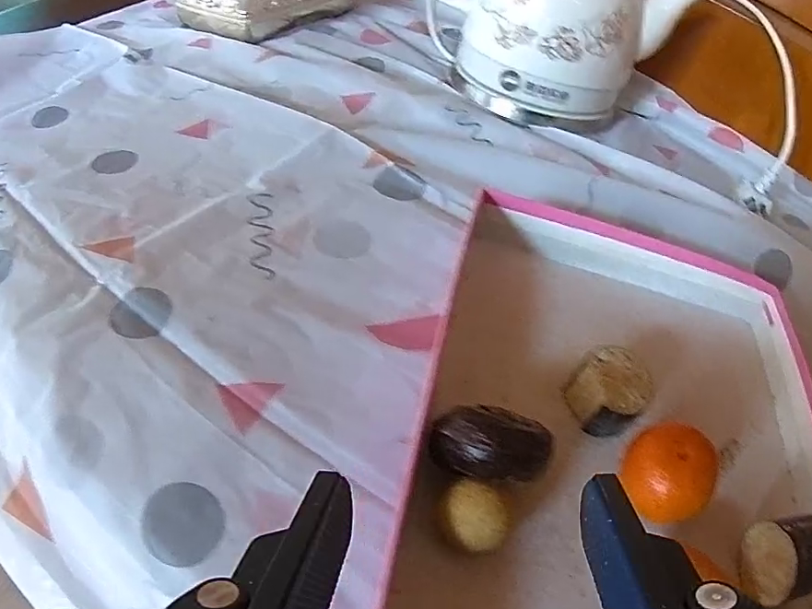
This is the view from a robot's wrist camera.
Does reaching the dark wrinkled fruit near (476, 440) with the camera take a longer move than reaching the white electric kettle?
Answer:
no
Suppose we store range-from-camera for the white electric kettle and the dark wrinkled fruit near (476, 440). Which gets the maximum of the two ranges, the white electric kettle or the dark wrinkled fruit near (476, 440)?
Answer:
the white electric kettle
